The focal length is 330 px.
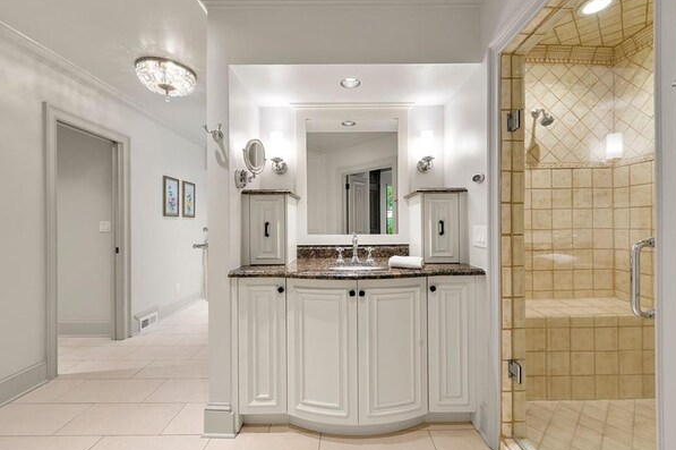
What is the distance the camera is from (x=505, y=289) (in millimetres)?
1696

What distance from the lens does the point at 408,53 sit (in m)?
1.88

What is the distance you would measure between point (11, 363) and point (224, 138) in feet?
7.09

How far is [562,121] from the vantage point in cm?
254

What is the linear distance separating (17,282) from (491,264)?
3.10 m

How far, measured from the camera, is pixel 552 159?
2552 mm

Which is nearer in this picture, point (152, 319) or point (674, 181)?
point (674, 181)

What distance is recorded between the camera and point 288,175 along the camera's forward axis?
2571 mm

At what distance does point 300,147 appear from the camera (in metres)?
2.55

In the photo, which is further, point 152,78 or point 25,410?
point 152,78

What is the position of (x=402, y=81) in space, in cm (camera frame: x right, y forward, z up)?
(41, 210, 92)

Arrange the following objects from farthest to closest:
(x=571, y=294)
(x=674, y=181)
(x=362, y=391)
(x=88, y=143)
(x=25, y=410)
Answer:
(x=88, y=143) → (x=571, y=294) → (x=25, y=410) → (x=362, y=391) → (x=674, y=181)

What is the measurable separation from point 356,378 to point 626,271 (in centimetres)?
216

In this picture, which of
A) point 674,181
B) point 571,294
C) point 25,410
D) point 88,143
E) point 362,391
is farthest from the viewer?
point 88,143

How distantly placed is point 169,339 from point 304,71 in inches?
117

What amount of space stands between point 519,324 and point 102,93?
3913mm

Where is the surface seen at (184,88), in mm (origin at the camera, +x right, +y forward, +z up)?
(-1283, 2779, 1136)

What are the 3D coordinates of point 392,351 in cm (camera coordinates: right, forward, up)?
(30, 177, -68)

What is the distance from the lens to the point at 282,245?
2.14m

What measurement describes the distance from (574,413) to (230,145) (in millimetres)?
2586

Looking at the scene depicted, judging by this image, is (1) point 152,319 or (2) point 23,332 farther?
(1) point 152,319

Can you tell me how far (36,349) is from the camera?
2459mm

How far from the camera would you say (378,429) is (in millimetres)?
1807
